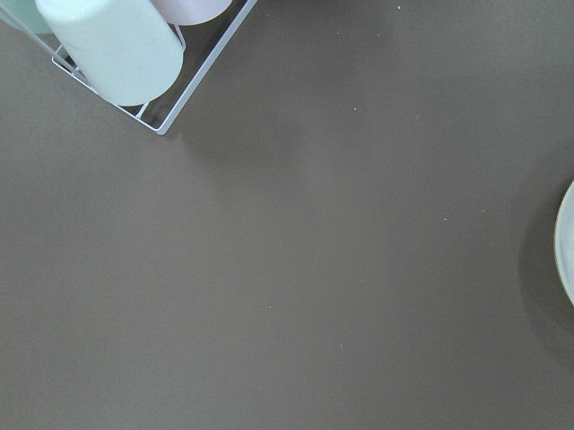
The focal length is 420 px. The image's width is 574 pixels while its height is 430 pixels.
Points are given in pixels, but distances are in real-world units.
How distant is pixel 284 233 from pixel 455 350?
0.18 m

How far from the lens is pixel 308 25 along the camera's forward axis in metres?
0.40

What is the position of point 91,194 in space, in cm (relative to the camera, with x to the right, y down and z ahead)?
(-18.6, -2.1, 39.5)

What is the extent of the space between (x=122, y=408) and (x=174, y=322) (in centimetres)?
9.0

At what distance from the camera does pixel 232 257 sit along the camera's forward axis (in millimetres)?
385

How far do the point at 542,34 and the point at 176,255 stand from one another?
403mm

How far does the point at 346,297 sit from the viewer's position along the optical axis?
0.38 m

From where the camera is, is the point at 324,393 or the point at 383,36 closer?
the point at 324,393

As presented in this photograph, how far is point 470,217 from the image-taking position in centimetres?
38.0

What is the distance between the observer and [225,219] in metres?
0.39

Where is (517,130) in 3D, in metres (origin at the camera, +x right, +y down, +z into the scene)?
(0.213, -0.081, 0.386)

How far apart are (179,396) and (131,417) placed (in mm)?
48

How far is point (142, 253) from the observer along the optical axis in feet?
1.27

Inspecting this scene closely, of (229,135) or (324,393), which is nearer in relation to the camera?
(324,393)

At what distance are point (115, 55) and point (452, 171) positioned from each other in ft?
0.96

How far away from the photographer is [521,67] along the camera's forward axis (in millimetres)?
390

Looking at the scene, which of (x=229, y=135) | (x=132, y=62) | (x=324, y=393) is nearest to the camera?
(x=132, y=62)

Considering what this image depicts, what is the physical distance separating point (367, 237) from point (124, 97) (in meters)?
0.23

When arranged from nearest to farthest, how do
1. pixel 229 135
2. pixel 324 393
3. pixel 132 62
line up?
pixel 132 62
pixel 324 393
pixel 229 135

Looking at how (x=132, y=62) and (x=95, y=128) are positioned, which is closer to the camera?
(x=132, y=62)

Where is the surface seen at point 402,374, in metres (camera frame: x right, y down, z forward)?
(0.102, 0.140, 0.370)

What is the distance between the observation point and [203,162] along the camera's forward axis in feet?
1.29

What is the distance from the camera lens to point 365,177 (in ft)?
1.27
